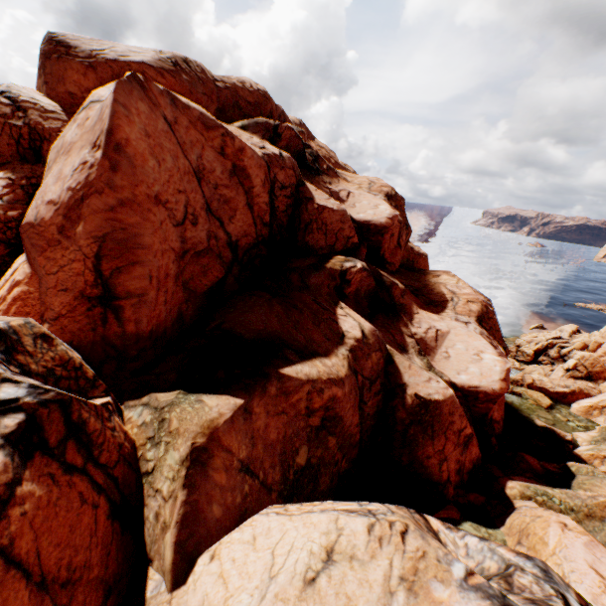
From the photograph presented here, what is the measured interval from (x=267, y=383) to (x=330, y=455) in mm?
5761

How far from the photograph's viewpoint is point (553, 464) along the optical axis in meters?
23.3

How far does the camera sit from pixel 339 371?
15053 millimetres

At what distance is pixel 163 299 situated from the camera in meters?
13.9

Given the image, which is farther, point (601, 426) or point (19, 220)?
point (601, 426)

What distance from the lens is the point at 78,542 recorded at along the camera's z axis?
5.97 meters

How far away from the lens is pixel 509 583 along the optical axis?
256 inches

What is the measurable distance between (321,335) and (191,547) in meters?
11.4

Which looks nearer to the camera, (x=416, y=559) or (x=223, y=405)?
(x=416, y=559)

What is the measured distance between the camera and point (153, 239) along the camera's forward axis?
13.6m

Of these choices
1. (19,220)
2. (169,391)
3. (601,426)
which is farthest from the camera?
(601,426)

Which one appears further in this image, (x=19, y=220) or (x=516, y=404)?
(x=516, y=404)

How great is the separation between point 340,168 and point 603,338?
43.1 meters

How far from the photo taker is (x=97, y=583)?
616cm

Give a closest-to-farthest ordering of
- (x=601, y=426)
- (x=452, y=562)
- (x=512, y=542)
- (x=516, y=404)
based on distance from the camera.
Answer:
(x=452, y=562) → (x=512, y=542) → (x=601, y=426) → (x=516, y=404)

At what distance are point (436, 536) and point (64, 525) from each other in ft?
28.2

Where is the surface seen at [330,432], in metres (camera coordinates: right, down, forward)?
(1.24, 5.86, 14.22)

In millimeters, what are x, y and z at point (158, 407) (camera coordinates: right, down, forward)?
(-4451, 3243, 9783)

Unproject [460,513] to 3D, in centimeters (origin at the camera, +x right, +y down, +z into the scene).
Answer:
(880, 1174, 1748)

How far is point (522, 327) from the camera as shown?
62.8 m

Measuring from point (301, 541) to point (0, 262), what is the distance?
2115 centimetres

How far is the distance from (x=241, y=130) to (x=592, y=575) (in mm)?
34247

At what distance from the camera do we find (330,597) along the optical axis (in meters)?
5.41
